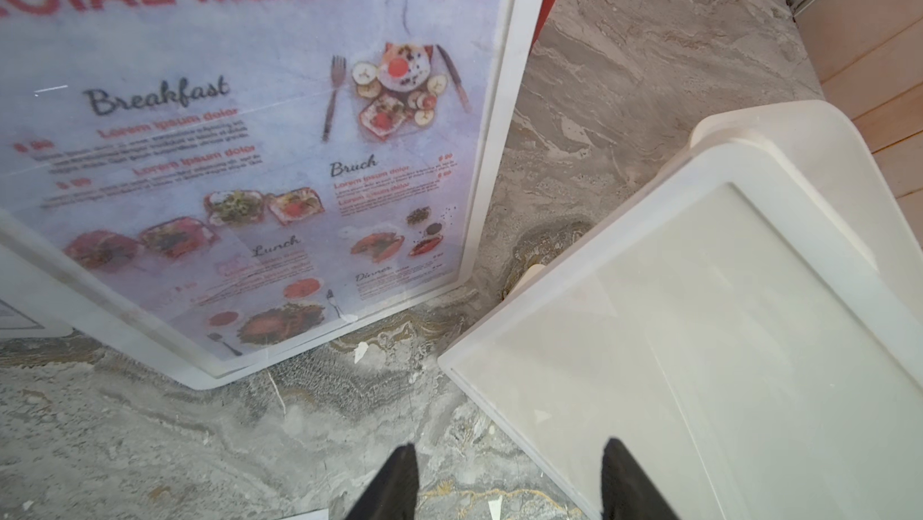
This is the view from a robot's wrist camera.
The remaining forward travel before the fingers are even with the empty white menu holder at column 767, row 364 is 26 millimeters.
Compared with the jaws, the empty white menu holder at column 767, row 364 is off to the right.
